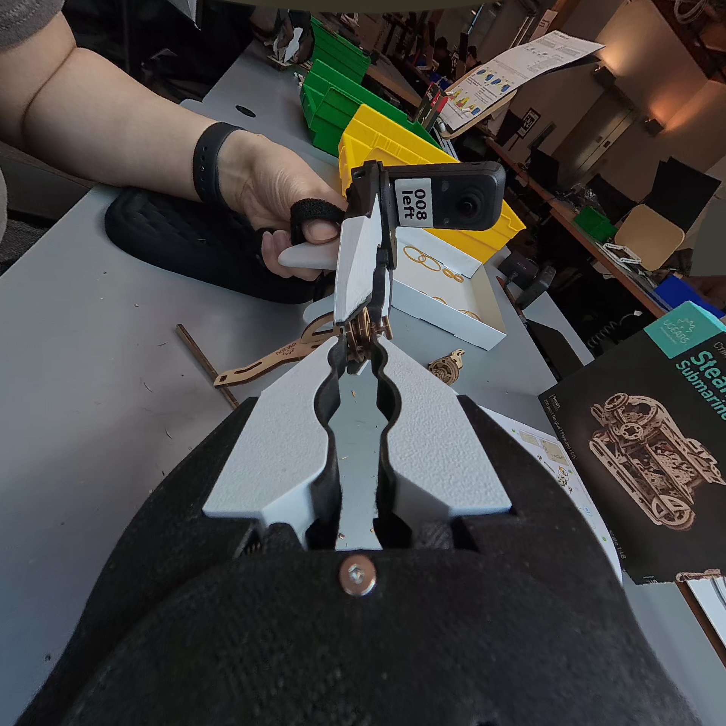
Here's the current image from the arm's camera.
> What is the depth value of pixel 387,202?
21.5 centimetres or so.
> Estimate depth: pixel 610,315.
About 159.8 centimetres.
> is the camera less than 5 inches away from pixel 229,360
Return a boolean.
false
